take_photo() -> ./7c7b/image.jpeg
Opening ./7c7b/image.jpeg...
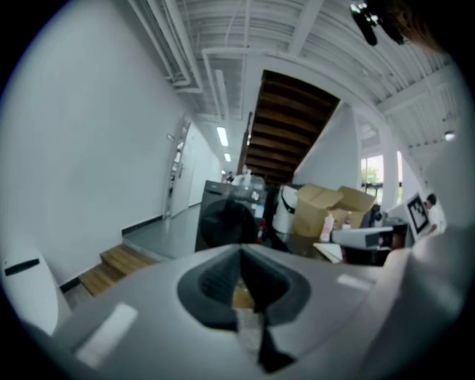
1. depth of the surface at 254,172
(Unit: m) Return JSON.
{"value_m": 2.73}
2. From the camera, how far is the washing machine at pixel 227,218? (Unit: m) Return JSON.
{"value_m": 0.99}
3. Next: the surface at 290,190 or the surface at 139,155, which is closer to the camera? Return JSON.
{"value": "surface at 139,155"}
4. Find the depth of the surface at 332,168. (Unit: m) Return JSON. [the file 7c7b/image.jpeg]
{"value_m": 1.44}
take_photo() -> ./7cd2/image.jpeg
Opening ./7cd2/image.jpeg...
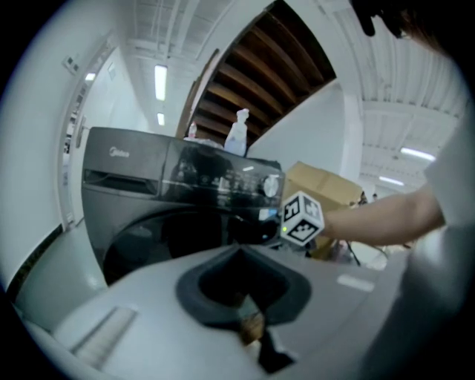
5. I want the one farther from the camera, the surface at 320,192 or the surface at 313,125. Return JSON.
{"value": "surface at 313,125"}
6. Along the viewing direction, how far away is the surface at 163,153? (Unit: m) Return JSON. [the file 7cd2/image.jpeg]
{"value_m": 0.19}
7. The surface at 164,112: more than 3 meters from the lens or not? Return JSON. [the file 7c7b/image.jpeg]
{"value": false}
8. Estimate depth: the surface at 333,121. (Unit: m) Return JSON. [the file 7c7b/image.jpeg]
{"value_m": 1.38}
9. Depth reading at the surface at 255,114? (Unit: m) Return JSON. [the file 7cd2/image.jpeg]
{"value_m": 1.51}
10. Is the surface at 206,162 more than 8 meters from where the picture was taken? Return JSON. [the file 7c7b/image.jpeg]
{"value": false}
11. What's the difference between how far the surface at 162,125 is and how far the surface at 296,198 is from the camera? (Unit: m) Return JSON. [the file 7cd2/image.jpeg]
{"value_m": 3.39}
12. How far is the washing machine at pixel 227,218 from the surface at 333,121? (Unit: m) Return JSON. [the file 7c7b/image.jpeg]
{"value_m": 2.27}
